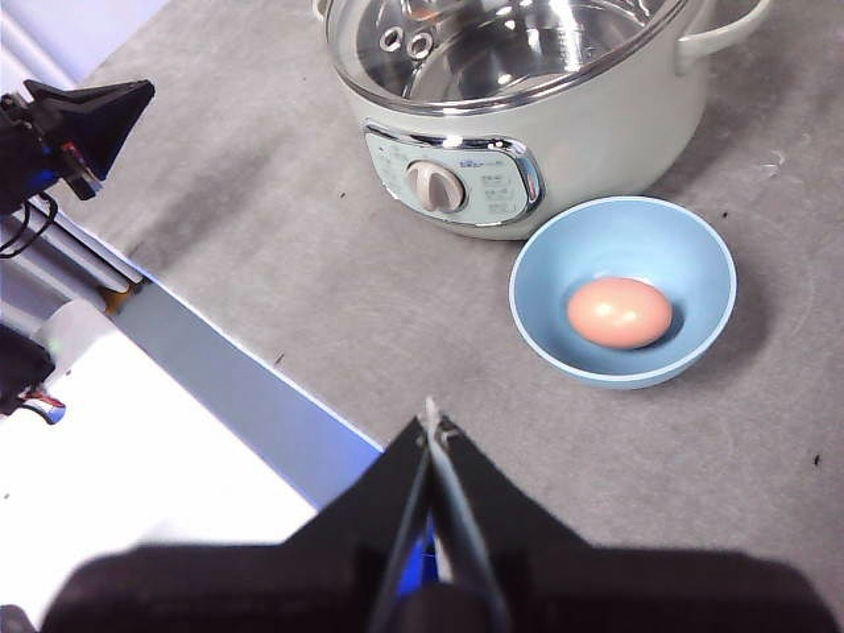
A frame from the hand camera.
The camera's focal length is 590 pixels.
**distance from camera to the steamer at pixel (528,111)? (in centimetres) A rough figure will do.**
32 centimetres

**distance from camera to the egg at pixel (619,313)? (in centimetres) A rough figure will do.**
34 centimetres

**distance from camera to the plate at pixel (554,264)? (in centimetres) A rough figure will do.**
38 centimetres

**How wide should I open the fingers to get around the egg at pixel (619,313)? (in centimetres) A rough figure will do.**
4 centimetres

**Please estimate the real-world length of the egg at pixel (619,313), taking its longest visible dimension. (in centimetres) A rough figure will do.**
6 centimetres

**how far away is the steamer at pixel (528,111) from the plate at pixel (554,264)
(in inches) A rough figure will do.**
4 inches

